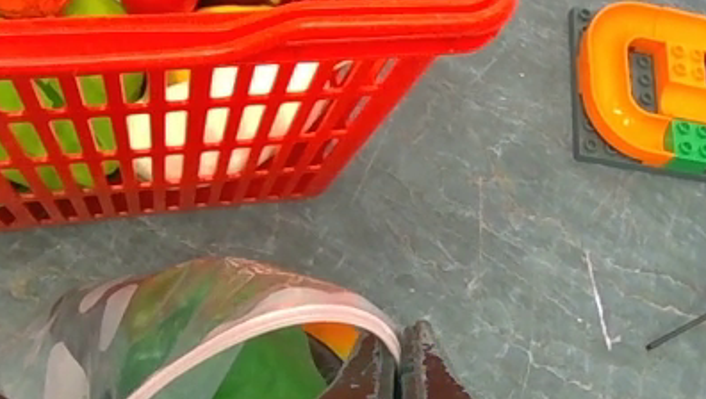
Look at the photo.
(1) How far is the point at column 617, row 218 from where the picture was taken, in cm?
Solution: I'd estimate 53 cm.
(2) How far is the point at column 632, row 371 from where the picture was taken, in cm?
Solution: I'd estimate 49 cm.
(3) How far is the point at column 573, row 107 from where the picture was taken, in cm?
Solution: I'd estimate 56 cm.
